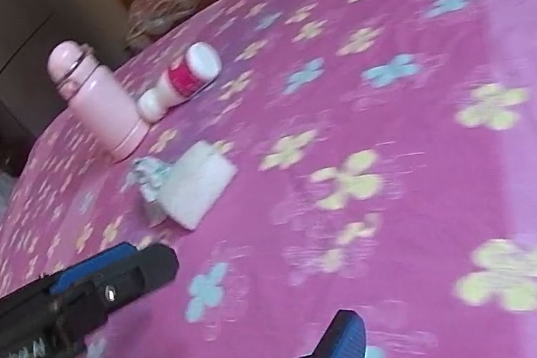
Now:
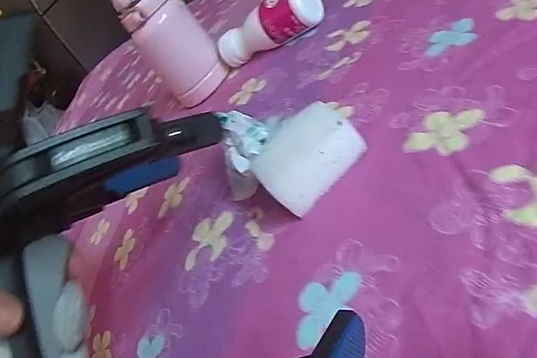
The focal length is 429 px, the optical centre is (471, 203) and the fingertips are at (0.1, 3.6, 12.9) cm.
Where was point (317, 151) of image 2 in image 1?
[197, 177]
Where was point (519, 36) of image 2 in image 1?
[350, 66]
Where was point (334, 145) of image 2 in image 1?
[210, 171]
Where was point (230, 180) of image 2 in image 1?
[147, 212]
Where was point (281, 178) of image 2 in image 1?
[174, 201]
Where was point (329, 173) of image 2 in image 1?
[209, 193]
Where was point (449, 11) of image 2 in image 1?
[307, 54]
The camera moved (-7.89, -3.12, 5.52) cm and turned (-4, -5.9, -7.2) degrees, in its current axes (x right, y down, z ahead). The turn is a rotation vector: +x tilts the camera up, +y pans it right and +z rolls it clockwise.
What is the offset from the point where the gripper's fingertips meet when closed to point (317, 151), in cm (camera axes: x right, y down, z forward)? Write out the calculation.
Match in image 1: (197, 177)
Lens distortion: too large to triangulate
Depth by eye ≈ 21.7 cm
Right of the camera ≈ -8.2 cm
Down from the camera ≈ -2.8 cm
Offset = (right, down, depth) − fingertips = (-8.2, -2.8, 21.7) − (0.1, 3.6, 12.9) = (-8.3, -6.4, 8.8) cm
Is that point where the fingertips would close? no
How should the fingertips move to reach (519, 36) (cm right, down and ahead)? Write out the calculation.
Match in image 1: (350, 66)
Lens distortion: too large to triangulate
Depth by eye ≈ 26.3 cm
Right of the camera ≈ 3.1 cm
Down from the camera ≈ -10.8 cm
Offset = (right, down, depth) − fingertips = (3.1, -10.8, 26.3) − (0.1, 3.6, 12.9) = (3.0, -14.4, 13.4) cm
Is that point where the fingertips would close? no
